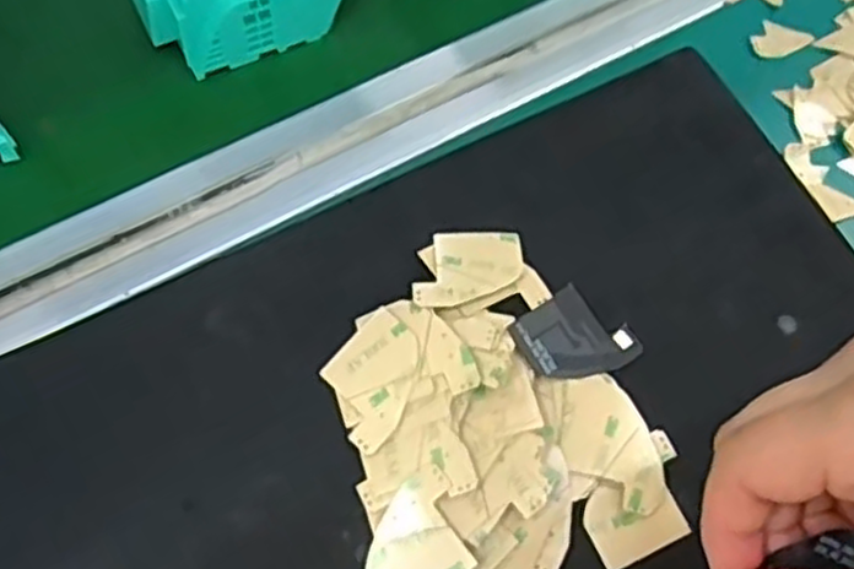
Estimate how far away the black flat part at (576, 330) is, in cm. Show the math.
Edges: (549, 379), (625, 326)
Actual size ≈ 3.0 cm
Apparent size = sqrt((625 - 549)^2 + (379 - 326)^2) = 93 px
Focal length ≈ 880 px
Distance = focal length * actual size / apparent size = 880 * 3.0 / 93 = 28.4 cm
